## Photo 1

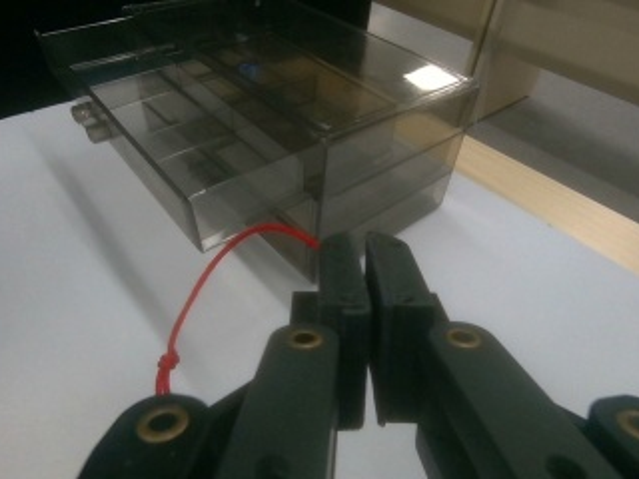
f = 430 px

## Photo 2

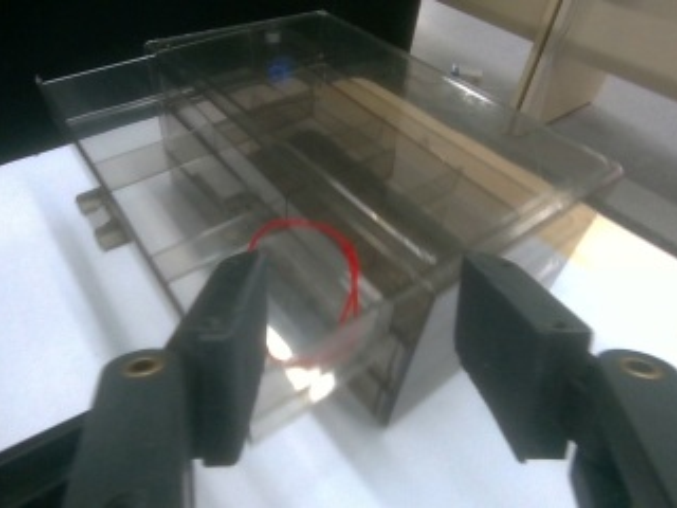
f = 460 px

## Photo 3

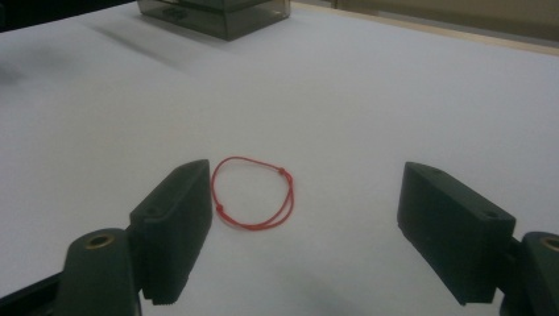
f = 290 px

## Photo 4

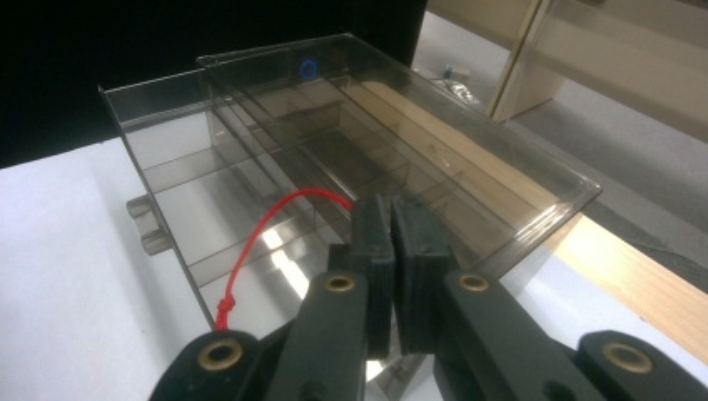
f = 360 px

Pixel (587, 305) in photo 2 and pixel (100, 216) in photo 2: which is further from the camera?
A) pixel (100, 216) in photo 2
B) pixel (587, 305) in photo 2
B)
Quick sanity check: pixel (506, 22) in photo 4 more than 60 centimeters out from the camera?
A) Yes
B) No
A)
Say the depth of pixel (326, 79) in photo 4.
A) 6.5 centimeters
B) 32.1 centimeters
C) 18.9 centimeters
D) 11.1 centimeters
B)
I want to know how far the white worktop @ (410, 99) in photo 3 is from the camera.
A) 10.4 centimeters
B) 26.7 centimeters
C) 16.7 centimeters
B)
